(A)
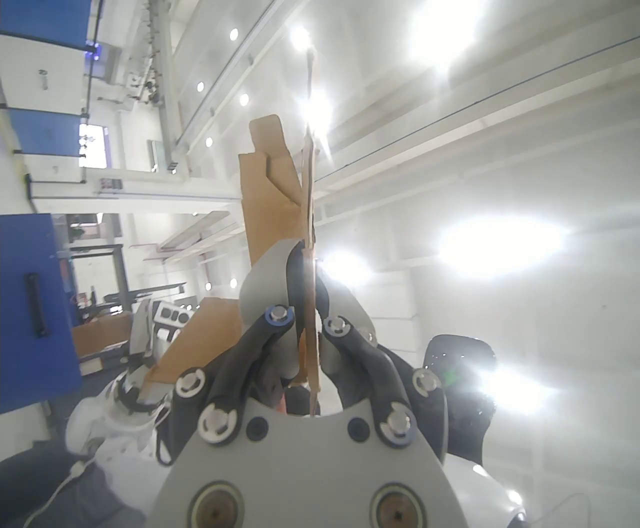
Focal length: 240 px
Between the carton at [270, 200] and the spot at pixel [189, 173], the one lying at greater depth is the spot at pixel [189, 173].
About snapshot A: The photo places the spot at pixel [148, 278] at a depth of 279 inches.
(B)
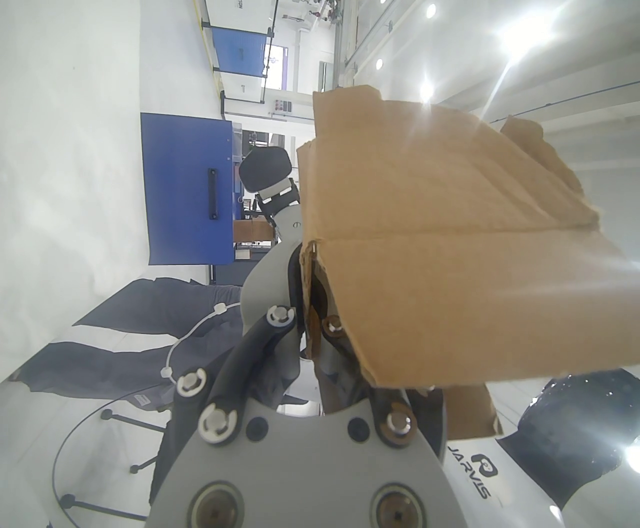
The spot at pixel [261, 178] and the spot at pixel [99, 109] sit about 13 inches from each other.
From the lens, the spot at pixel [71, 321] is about 12 inches away.
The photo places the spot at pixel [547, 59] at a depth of 142 inches.
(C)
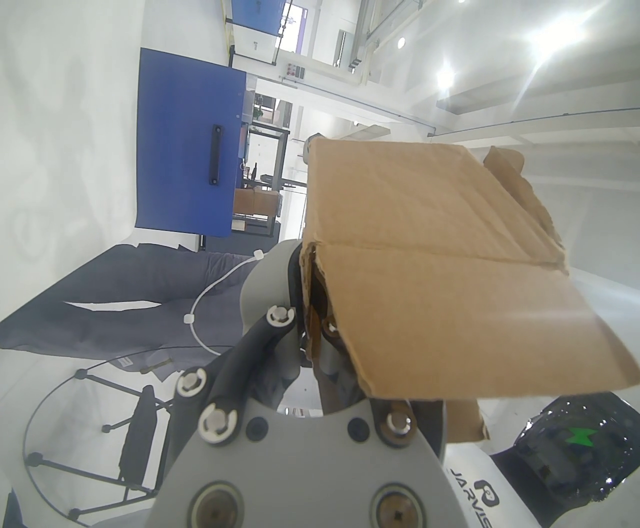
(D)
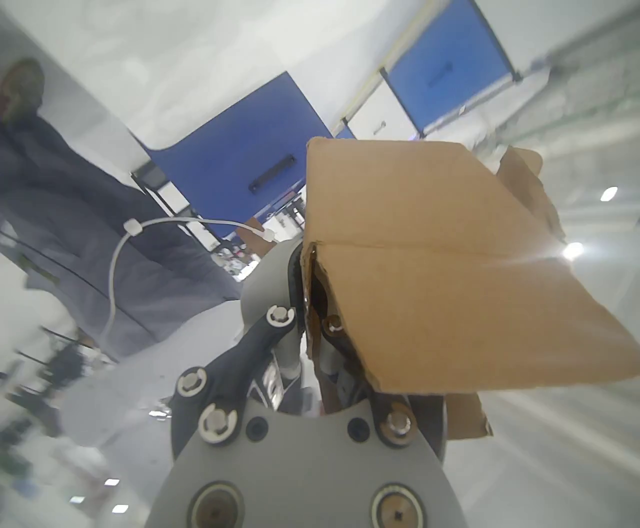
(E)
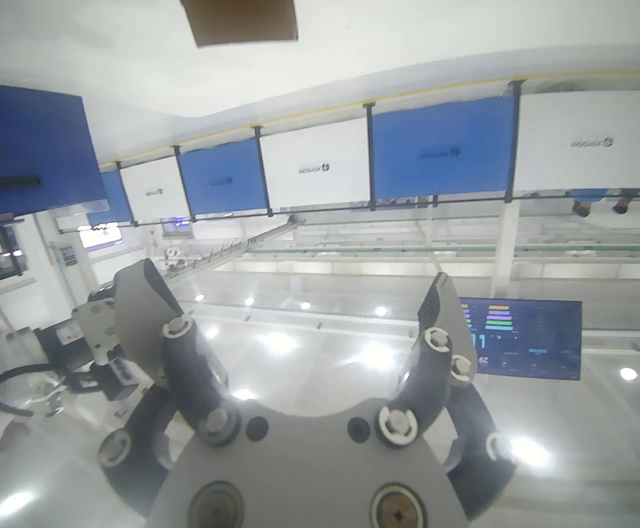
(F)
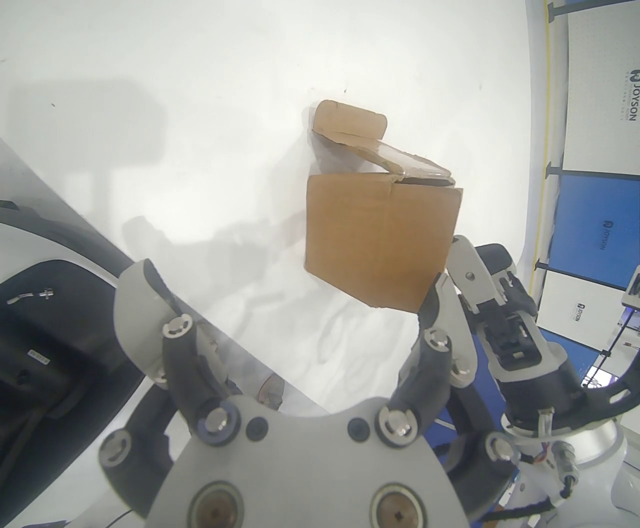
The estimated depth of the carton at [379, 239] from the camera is 6 inches.
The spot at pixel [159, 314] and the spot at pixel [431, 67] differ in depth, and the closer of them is the spot at pixel [159, 314].
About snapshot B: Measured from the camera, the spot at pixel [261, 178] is 10 inches away.
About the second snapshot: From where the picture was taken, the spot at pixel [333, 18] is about 215 inches away.
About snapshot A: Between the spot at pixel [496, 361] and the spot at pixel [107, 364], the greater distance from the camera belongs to the spot at pixel [107, 364].
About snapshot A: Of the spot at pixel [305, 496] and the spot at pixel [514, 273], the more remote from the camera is the spot at pixel [514, 273].
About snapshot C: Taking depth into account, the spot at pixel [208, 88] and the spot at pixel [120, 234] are 15 inches apart.
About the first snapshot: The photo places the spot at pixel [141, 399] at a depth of 12 inches.
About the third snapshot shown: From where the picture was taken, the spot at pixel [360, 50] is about 220 inches away.
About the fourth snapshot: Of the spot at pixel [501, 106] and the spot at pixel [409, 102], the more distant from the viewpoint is the spot at pixel [501, 106].
